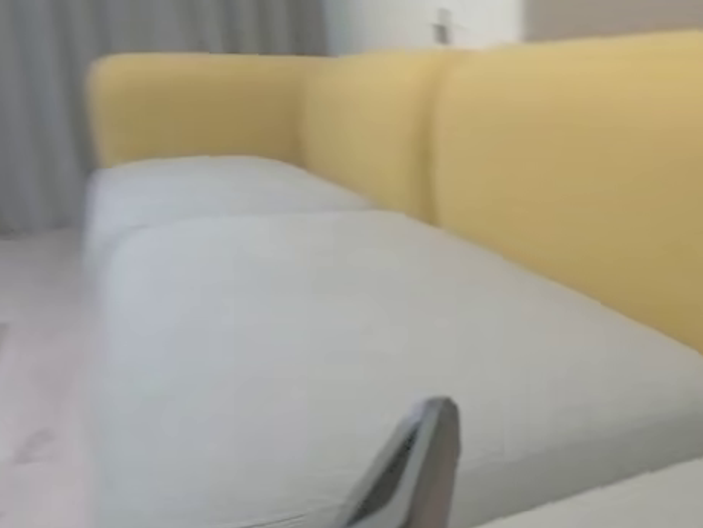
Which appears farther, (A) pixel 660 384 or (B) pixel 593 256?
(B) pixel 593 256

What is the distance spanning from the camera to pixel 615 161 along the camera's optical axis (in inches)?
36.88

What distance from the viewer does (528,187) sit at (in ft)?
3.893

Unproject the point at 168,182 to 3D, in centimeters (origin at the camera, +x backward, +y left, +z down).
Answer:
(-213.6, 43.0, -19.3)

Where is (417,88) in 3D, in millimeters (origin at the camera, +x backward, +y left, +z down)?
(-1674, -144, -371)

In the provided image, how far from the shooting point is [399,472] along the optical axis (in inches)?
3.58

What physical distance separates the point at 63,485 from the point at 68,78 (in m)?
2.439

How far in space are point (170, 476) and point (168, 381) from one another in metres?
0.167

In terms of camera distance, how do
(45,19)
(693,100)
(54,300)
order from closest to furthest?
1. (693,100)
2. (54,300)
3. (45,19)

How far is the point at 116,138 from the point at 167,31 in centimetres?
93.9

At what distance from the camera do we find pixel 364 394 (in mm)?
630

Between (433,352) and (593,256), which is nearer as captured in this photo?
(433,352)

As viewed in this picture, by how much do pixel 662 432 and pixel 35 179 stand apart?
3.260m

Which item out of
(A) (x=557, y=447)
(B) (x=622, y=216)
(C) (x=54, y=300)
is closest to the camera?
(A) (x=557, y=447)

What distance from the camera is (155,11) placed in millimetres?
3468

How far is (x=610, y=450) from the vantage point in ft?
1.853

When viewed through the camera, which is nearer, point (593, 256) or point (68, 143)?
point (593, 256)

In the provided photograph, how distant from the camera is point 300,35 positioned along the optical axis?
360.8 cm

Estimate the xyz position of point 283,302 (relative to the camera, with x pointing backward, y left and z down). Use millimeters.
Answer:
(-888, 70, 44)

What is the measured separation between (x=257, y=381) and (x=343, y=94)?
1.618m

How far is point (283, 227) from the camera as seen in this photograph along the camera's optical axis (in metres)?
1.344

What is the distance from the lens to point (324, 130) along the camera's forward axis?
2.402m

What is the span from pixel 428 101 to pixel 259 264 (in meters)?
0.727
